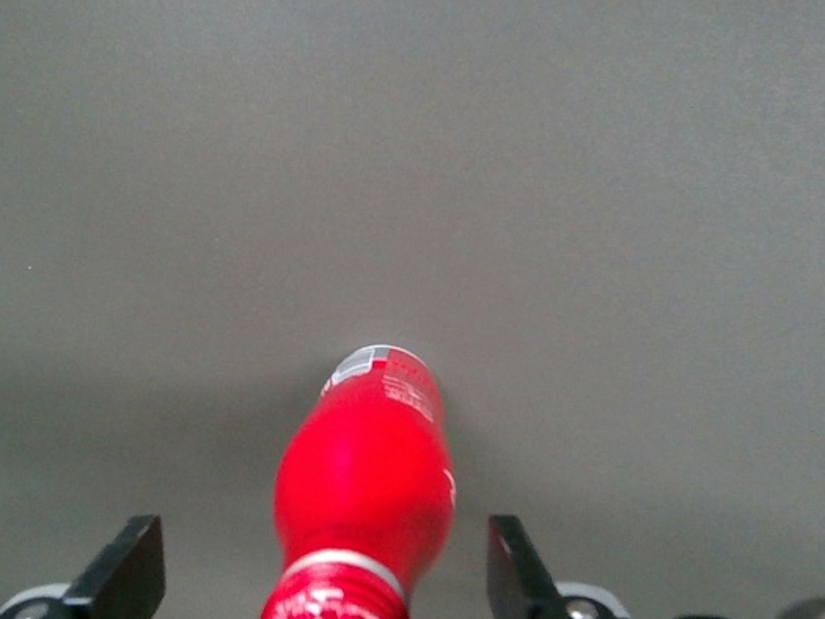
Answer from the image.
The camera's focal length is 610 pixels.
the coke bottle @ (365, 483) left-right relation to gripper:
right
